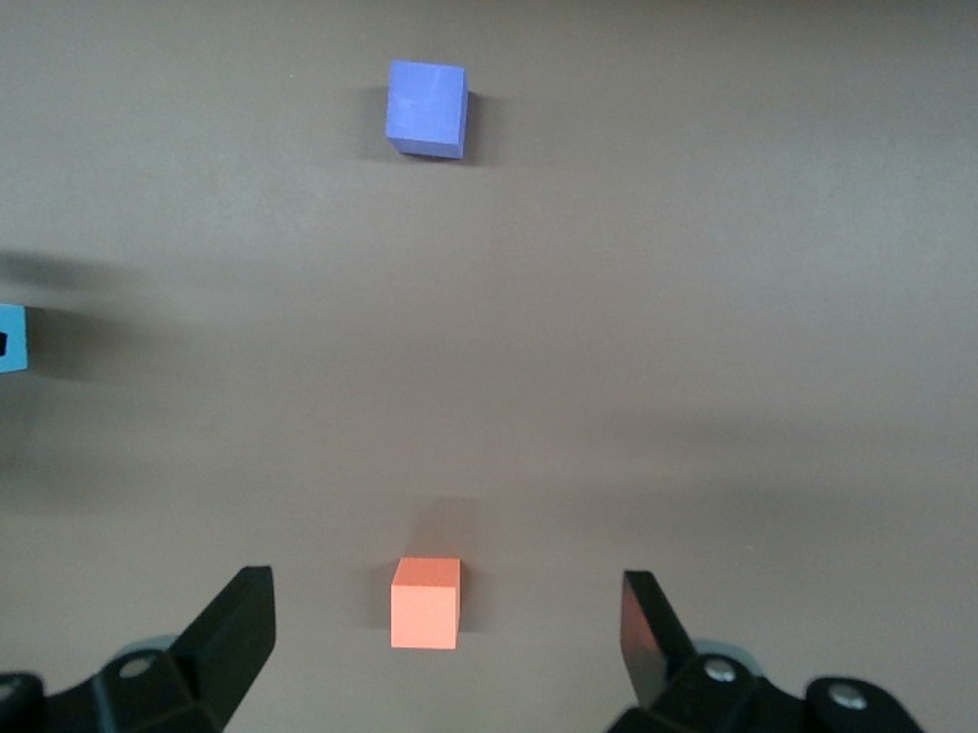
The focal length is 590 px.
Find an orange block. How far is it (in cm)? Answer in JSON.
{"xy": [425, 588], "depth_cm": 53.7}
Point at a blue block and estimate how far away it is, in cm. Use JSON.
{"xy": [430, 92], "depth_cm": 47.4}
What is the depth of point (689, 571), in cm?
59.3
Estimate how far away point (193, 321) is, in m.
0.56
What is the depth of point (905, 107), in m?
0.53
